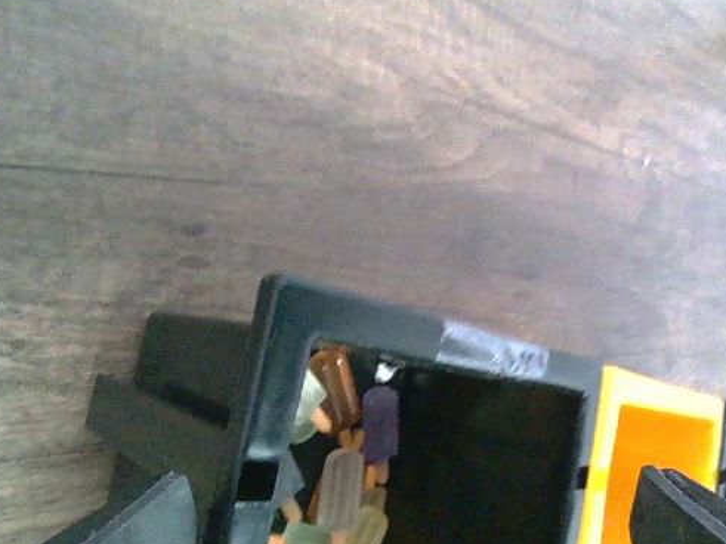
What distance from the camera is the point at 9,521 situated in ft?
0.471

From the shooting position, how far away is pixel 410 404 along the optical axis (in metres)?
0.215

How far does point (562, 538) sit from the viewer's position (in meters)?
0.164

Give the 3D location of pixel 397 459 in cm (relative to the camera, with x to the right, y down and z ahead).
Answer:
(1.3, 7.0, 21.4)

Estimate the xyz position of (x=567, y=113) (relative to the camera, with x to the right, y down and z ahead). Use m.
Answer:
(0.108, -0.084, 0.302)

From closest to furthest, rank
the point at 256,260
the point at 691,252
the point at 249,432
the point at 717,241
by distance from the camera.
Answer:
1. the point at 249,432
2. the point at 256,260
3. the point at 691,252
4. the point at 717,241

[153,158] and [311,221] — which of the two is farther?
[311,221]

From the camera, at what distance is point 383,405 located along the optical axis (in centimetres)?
20.8

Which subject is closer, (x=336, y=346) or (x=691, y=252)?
(x=336, y=346)

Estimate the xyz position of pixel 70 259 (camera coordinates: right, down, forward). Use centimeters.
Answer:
(-7.4, -0.3, 15.2)

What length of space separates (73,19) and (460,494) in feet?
0.591

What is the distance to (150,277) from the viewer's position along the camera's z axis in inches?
6.49

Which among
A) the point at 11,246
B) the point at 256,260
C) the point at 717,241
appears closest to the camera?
the point at 11,246

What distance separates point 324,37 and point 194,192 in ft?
0.240

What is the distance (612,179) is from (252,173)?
0.237m

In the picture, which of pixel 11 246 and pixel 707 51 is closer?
pixel 11 246

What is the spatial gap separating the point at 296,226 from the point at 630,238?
0.247m

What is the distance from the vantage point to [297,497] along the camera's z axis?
190 millimetres

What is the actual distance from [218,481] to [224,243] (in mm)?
93

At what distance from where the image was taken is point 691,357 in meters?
0.421

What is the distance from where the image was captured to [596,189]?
1.060 feet

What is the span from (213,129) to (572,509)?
0.510 feet

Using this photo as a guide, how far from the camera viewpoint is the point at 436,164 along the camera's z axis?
0.238 metres
